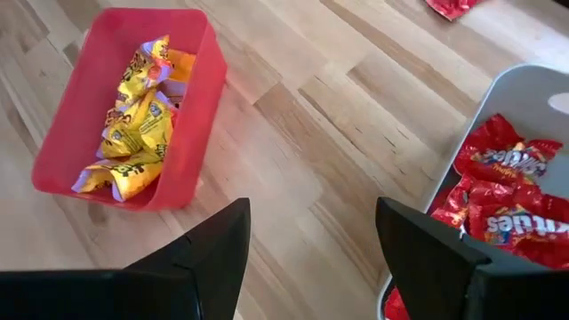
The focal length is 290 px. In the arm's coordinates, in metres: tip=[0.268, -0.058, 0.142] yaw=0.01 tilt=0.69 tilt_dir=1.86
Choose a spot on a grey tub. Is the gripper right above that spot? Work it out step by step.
Grey tub: pixel (524, 98)
Going straight down, the gripper lands at: (340, 230)
Gap right in the picture ≈ 0.136 m
Gap up in the picture ≈ 0.088 m
Picture right, in the arm's axes = (cos(yaw), sin(yaw)) = (cos(0.01), sin(0.01)) = (1.000, 0.010)
Picture up, in the arm's axes = (-sin(yaw), cos(yaw)) = (-0.010, 1.000)
Move = gap right × picture right + gap up × picture up = 0.136 × (1.000, 0.010) + 0.088 × (-0.010, 1.000) = (0.135, 0.089) m
Goal = tip + move = (0.268, -0.058) + (0.135, 0.089) = (0.403, 0.031) m
Distance to move = √(0.135² + 0.089²) = 0.162 m
Lined up (within 0.02 m)? 0.162 ≥ 0.02, so no
